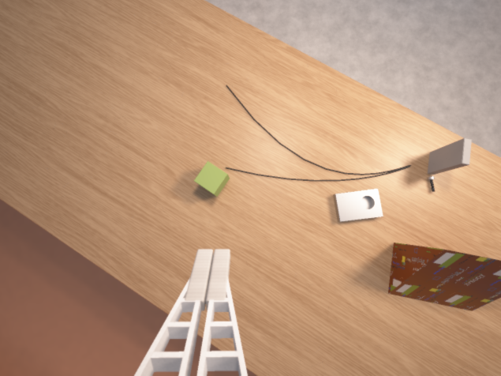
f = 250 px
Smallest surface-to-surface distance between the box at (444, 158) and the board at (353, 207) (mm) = 112 millimetres
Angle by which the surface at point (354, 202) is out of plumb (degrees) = 90 deg
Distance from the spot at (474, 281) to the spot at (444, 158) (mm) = 211 millimetres
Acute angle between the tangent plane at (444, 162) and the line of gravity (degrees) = 0 deg
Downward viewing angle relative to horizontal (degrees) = 82 deg
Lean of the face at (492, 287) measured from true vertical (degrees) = 37 deg
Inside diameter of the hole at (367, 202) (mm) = 27 millimetres
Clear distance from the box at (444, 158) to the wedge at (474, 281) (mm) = 147 millimetres
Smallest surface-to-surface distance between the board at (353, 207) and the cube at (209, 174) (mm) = 208 millimetres
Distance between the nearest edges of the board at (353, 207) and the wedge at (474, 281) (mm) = 54 millimetres
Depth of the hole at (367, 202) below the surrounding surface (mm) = 12 millimetres
